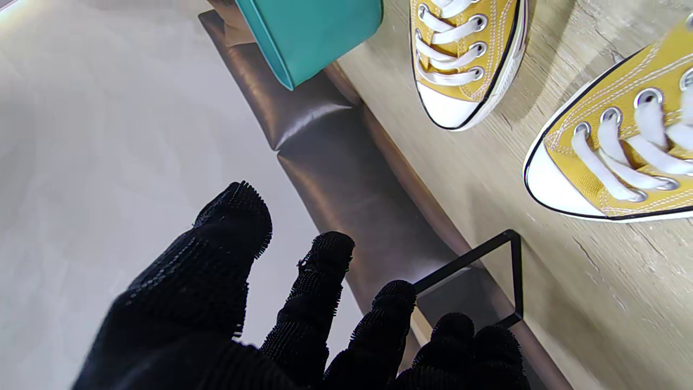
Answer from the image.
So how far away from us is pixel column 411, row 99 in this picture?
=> 43.7 centimetres.
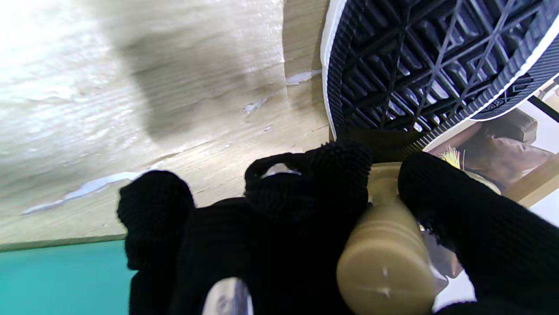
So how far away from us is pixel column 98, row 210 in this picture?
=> 13.6 centimetres.
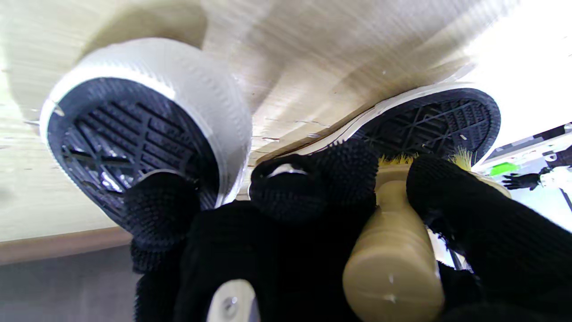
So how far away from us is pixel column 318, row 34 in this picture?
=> 11.7 centimetres.
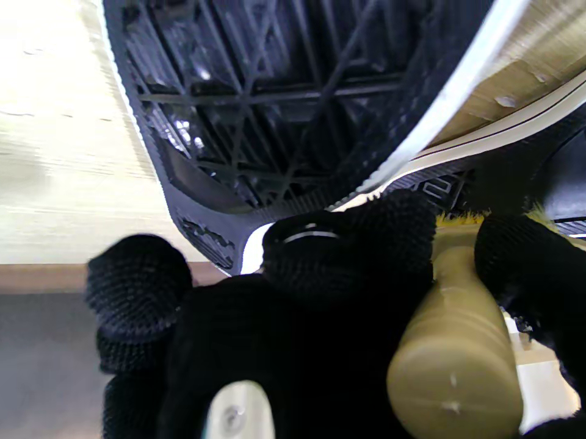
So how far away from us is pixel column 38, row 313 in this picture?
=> 41.5 centimetres.
